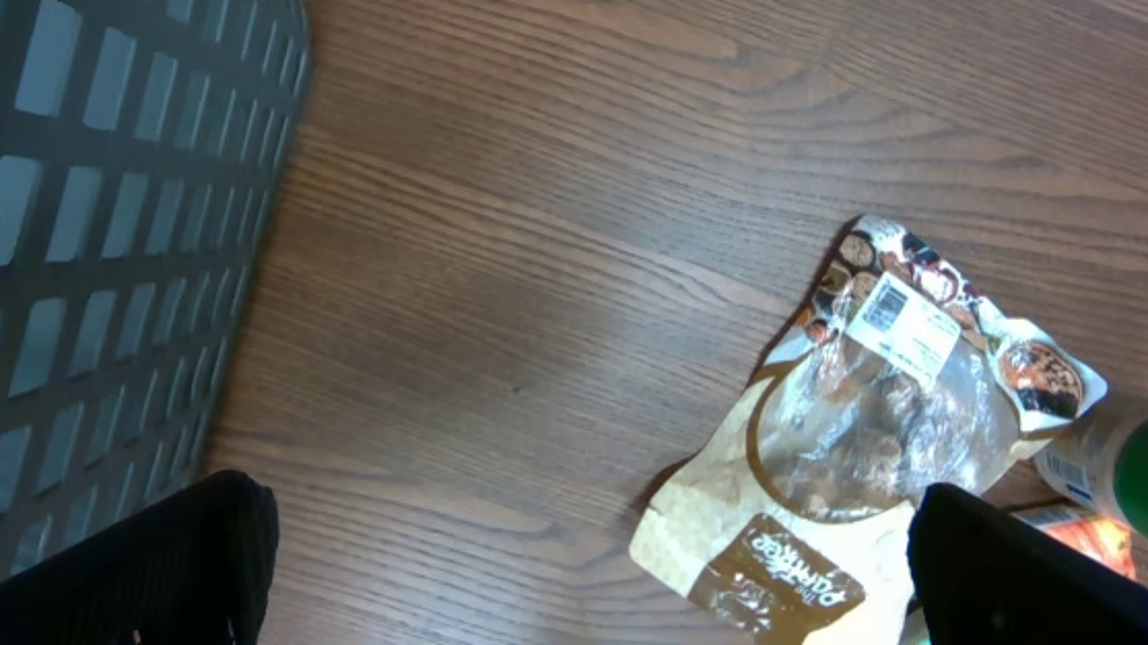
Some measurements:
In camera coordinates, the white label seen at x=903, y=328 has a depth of 35 centimeters.
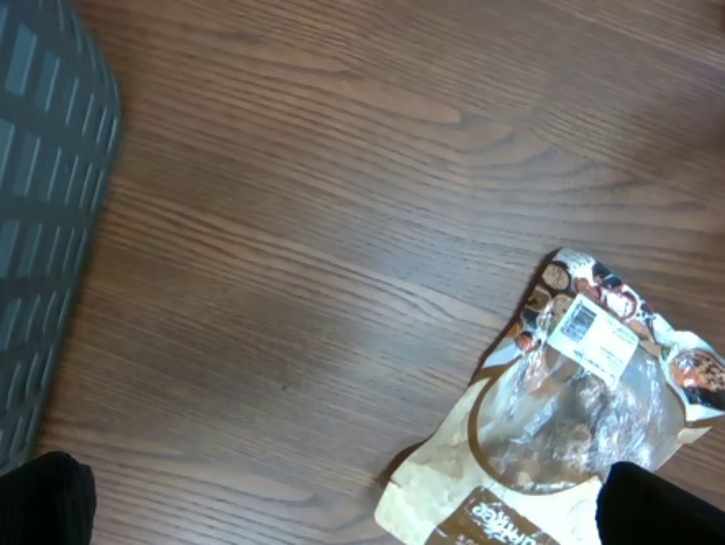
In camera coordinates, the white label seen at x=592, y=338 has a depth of 35 centimeters.
